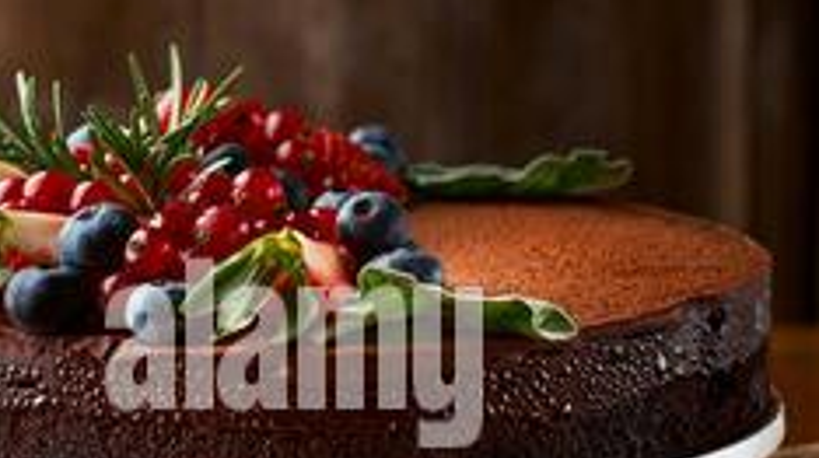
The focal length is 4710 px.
What's the range from the camera to the round chocolate cake at 533,396? Use a full sentence.
=> From where the picture was taken, the round chocolate cake at 533,396 is about 101.4 centimeters away.
